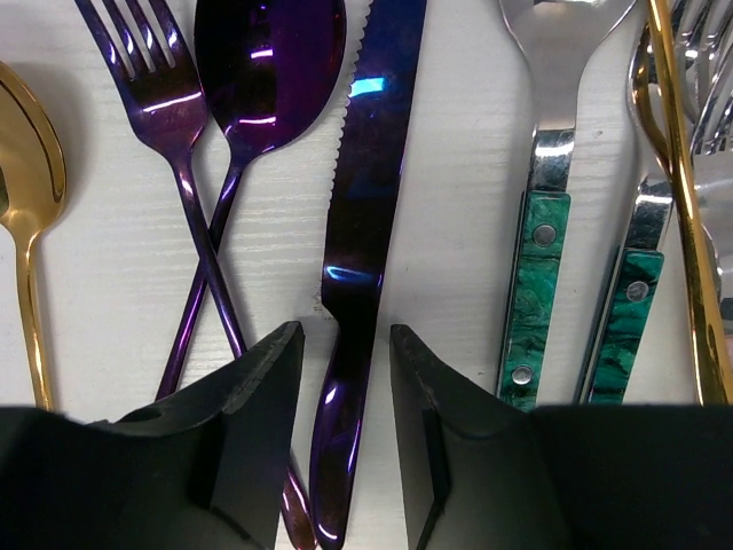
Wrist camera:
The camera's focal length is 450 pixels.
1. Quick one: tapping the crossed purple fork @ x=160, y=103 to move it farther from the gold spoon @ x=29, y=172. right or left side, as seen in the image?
Left
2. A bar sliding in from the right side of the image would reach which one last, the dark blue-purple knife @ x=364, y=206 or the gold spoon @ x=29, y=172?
The gold spoon
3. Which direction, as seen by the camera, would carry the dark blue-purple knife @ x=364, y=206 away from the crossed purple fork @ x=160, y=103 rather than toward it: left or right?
Right
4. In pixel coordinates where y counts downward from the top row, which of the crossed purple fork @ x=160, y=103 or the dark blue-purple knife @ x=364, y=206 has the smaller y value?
The crossed purple fork
